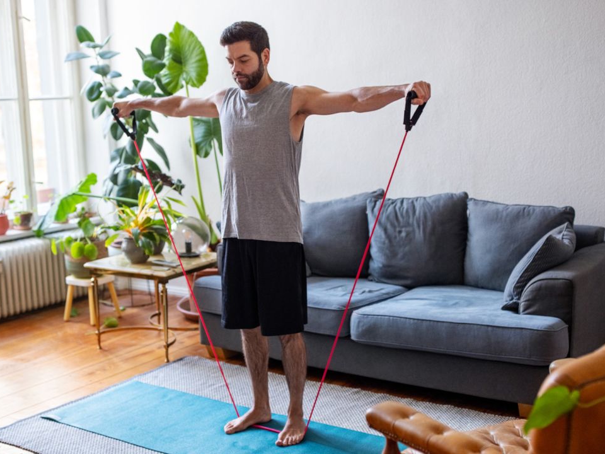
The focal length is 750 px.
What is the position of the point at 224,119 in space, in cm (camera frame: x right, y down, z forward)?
(-30, -41, 284)

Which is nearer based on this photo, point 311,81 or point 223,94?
point 223,94

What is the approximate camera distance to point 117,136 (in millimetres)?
4965

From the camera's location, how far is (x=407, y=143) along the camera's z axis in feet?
13.8

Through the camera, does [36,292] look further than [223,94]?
Yes

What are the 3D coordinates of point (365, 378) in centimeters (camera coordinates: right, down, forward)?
(30, 73, 365)

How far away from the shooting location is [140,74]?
17.2ft

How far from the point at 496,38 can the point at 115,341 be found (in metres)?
2.69

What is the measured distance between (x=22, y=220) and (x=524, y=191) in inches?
126

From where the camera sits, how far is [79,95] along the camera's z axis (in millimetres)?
5344

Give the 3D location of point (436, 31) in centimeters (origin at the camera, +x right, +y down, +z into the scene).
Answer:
(73, -106, 408)

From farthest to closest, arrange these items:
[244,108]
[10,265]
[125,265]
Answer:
[10,265] > [125,265] > [244,108]

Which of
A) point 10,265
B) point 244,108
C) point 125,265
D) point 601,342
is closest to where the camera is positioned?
point 244,108

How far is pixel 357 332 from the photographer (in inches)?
132

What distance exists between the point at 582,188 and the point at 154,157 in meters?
2.93

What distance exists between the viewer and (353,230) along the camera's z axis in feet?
13.2

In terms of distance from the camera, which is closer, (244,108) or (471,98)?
(244,108)

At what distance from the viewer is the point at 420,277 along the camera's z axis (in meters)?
3.87

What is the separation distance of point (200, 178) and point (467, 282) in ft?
6.96

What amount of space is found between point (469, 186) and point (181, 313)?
2020 millimetres

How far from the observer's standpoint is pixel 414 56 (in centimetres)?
415

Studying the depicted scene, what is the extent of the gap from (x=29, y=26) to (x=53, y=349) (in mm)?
2257

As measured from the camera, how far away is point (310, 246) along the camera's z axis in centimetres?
413
